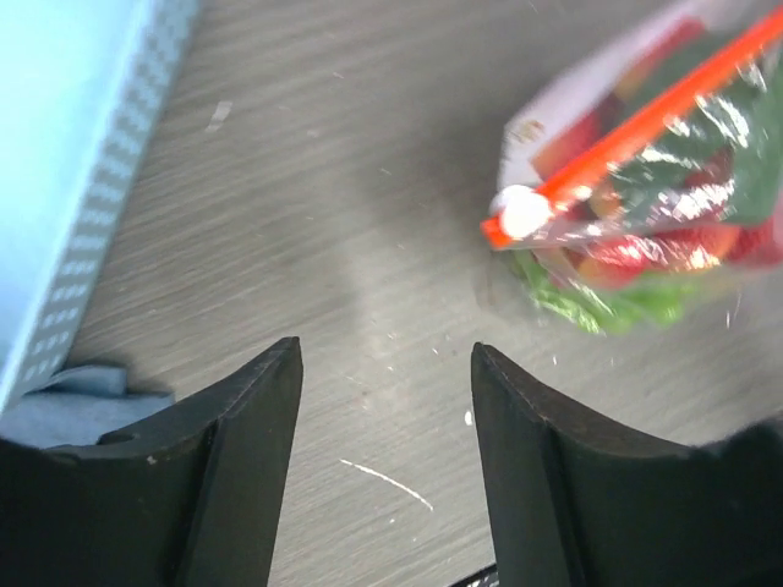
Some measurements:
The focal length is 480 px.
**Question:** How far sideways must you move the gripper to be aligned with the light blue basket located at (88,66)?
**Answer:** left by 18.4 centimeters

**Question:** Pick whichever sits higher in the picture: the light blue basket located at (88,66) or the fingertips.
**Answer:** the light blue basket located at (88,66)

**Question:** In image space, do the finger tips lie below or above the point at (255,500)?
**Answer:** above

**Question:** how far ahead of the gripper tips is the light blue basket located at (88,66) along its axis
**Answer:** 21.0 centimeters

